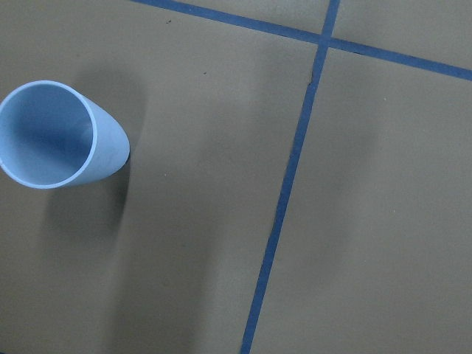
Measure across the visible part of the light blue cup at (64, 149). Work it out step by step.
Real size ≈ 7.2 cm
Endpoints: (64, 85), (64, 186)
Size in the image = 186 - 85 = 101 px
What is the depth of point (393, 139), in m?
0.34
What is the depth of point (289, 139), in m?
0.34
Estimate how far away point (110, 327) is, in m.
0.34
